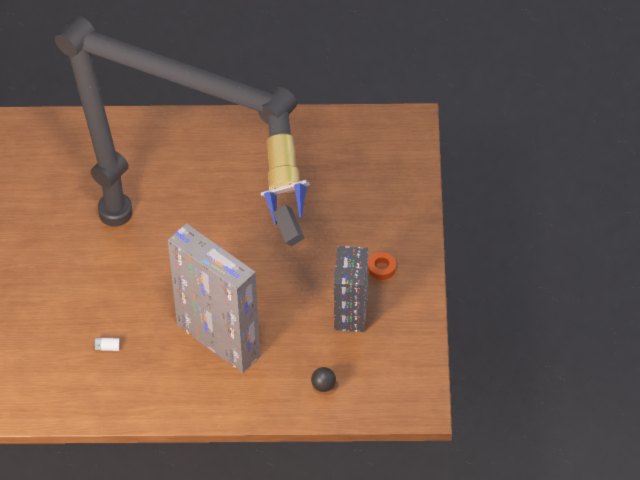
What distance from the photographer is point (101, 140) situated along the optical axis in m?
4.696

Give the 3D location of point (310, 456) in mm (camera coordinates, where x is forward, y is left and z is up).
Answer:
(5561, 23, -533)

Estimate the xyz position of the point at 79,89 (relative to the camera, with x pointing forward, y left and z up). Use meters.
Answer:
(4.589, 0.488, 0.305)

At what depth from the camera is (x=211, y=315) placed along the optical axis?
4.591 metres

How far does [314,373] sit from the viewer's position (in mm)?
4616

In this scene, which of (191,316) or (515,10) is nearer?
(191,316)

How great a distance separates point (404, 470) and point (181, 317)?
1050 millimetres

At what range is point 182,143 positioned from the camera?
5037 millimetres

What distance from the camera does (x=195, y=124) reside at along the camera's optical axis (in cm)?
506.9

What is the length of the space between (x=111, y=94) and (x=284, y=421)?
190.6cm

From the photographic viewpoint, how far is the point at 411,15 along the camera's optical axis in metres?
6.429

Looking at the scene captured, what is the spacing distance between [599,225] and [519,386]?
21.95 inches

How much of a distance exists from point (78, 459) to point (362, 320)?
3.833ft

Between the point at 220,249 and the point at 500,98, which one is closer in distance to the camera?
the point at 220,249

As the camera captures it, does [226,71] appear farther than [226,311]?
Yes

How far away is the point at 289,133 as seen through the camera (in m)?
4.547

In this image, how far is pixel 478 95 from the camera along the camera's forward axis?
6248 mm
